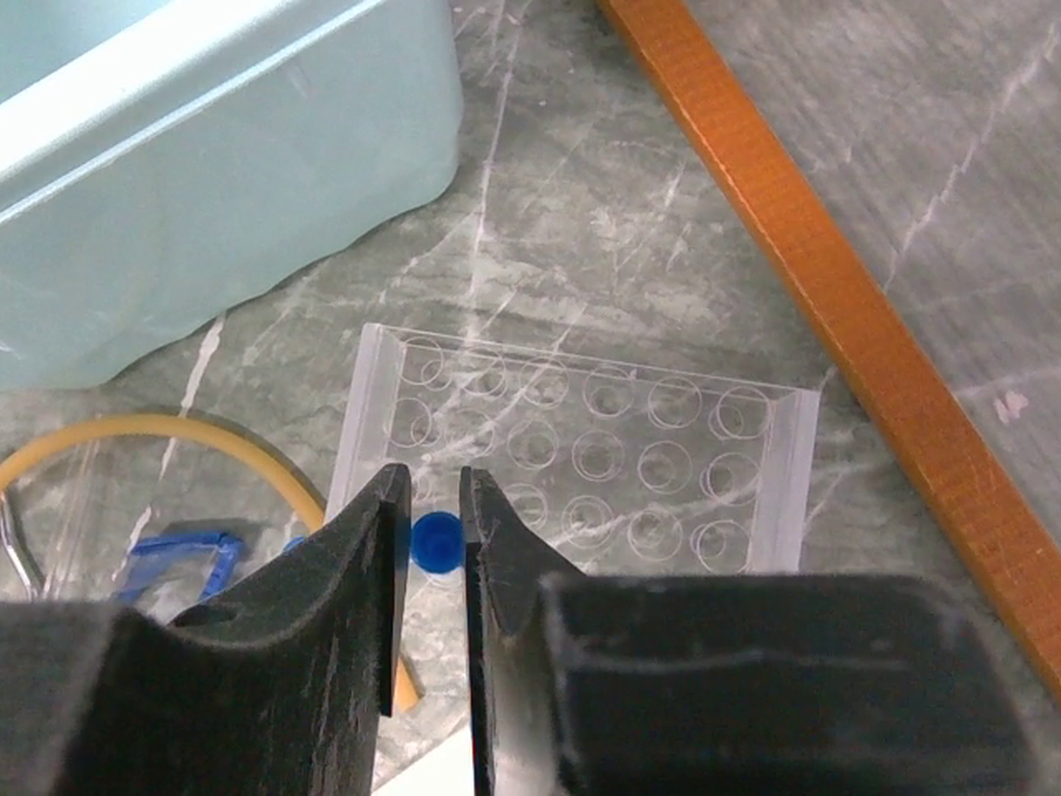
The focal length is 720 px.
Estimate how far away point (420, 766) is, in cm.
22.3
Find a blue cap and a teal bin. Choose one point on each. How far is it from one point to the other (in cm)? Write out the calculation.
Blue cap: pixel (436, 531), depth ≈ 15.5 cm
Teal bin: pixel (52, 173), depth ≈ 12.1 cm
Difference across the image ≈ 9.3 cm
Depth difference = 15.5 - 12.1 = 3.4 cm
Straight-line distance = √(difference across the image² + depth difference²) = √(9.3² + 3.4²) = 9.9 cm
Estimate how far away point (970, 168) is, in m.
0.230
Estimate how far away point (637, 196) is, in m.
0.247
